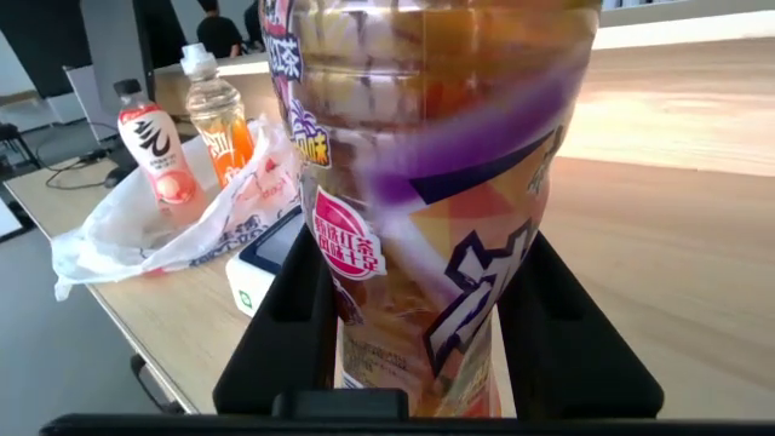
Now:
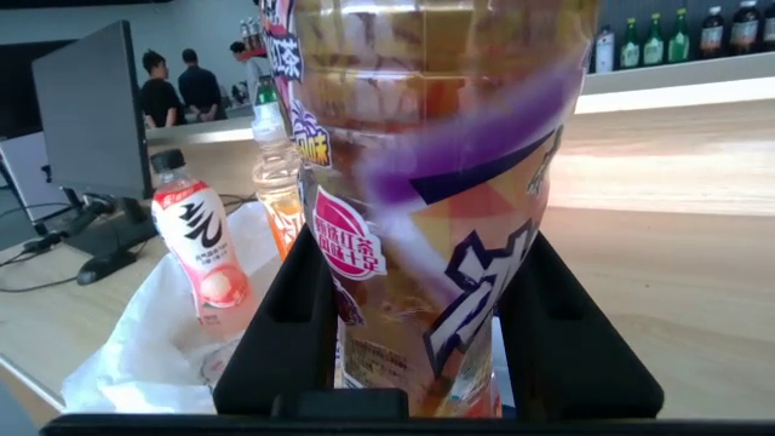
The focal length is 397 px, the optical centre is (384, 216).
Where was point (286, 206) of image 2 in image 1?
[210, 127]
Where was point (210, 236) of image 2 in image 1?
[159, 147]
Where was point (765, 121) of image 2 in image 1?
[629, 72]
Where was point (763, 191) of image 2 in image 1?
[634, 140]
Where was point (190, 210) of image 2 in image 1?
[142, 126]
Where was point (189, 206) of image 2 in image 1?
[141, 123]
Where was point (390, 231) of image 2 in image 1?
moved
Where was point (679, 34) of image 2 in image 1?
out of view
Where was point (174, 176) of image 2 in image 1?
[132, 99]
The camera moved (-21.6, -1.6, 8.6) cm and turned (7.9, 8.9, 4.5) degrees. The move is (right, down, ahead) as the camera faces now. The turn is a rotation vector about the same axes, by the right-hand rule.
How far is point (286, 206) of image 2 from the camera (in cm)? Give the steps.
Match in image 1: (210, 127)
Lens distortion: small
Corrected for the turn = (210, 127) rotated by (-7.9, -8.9, -4.5) degrees = (130, 195)
Disparity in x = 130 − 286 = -156 px
Pixels from centre = 130 − 384 = -254 px
Depth = (focal length × move right − pixels from centre × move ahead) / disparity = (397 × (-21.6) − (-254) × 8.6) / (-156) = (-8575.2 − (-2184.4)) / (-156) = -6390.8 / (-156) = 41.0 cm
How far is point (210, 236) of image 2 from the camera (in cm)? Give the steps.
Match in image 1: (159, 147)
Lens distortion: small
Corrected for the turn = (159, 147) rotated by (-7.9, -8.9, -4.5) degrees = (69, 220)
Disparity in x = 69 − 210 = -141 px
Pixels from centre = 69 − 384 = -315 px
Depth = (focal length × move right − pixels from centre × move ahead) / disparity = (397 × (-21.6) − (-315) × 8.6) / (-141) = (-8575.2 − (-2709)) / (-141) = -5866.2 / (-141) = 41.6 cm
